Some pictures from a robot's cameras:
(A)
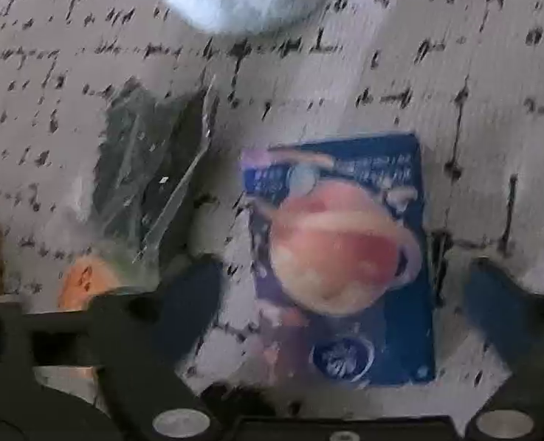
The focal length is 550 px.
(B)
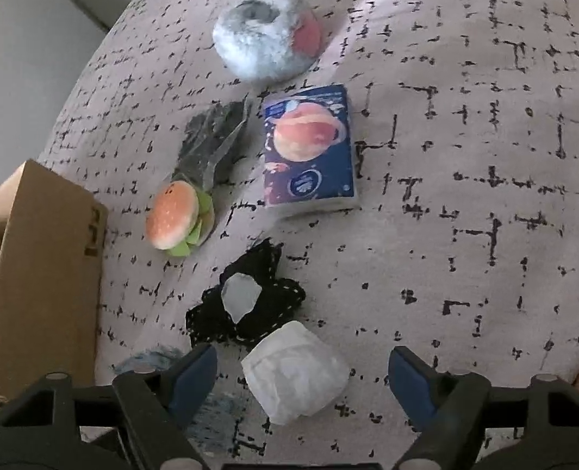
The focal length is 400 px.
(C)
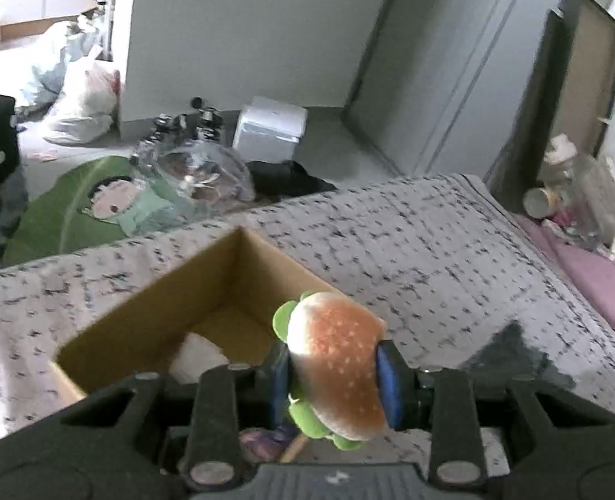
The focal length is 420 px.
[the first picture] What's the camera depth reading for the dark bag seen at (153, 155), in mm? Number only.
191

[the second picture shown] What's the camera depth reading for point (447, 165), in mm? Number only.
200

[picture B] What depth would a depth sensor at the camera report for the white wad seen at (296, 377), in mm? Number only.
173

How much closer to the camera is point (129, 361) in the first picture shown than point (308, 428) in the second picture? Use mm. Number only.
111

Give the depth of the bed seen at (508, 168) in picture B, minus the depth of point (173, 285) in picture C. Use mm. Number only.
-125

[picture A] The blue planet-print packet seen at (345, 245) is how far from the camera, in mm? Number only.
130

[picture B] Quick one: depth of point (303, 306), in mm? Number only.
211

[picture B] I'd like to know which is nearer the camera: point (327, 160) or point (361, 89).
point (327, 160)

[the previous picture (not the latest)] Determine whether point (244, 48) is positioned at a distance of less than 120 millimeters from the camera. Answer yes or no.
No.

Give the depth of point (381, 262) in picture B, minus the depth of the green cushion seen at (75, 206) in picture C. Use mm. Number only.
-808

